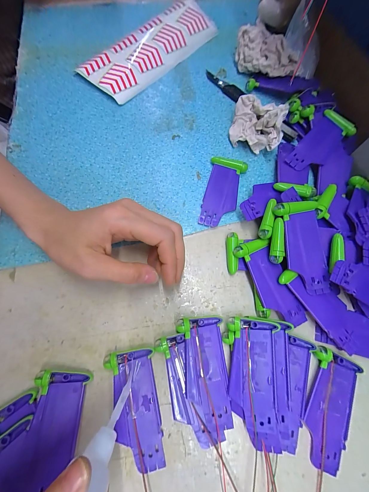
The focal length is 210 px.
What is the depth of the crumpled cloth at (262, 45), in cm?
29.9
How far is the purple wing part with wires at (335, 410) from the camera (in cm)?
18.5
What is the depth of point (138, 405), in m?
0.17
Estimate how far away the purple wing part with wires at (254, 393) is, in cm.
18.3
